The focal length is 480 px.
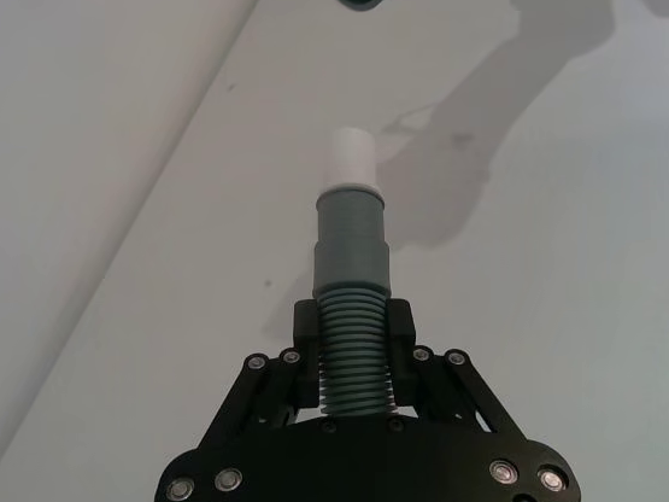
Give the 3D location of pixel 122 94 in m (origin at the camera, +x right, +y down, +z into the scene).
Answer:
(-0.199, -0.146, 0.444)

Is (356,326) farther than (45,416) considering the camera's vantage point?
No

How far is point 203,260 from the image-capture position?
37.7cm

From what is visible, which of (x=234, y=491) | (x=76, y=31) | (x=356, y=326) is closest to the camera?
(x=234, y=491)

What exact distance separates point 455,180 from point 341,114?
15.3cm

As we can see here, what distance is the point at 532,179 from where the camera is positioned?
0.341 m

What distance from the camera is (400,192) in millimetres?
373

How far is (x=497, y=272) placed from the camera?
0.304m

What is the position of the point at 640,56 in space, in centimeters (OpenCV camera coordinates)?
(24.7, -15.7, 37.7)

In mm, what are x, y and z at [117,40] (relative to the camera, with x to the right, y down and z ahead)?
(-196, -190, 428)

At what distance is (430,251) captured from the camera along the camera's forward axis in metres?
0.328

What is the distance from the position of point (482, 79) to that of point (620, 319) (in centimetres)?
25.0

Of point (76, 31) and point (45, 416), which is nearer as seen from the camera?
point (45, 416)

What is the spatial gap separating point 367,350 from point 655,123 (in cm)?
31.1

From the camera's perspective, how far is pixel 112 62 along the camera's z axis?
427 millimetres

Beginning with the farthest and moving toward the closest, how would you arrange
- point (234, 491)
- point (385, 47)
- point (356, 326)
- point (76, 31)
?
1. point (385, 47)
2. point (76, 31)
3. point (356, 326)
4. point (234, 491)

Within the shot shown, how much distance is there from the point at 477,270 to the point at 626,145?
147 mm

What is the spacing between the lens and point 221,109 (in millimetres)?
531

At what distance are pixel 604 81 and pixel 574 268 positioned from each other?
0.181 meters

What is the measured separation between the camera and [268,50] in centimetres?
59.2

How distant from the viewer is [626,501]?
20.7 cm

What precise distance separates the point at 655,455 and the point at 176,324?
0.291m

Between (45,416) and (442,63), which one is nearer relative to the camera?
(45,416)
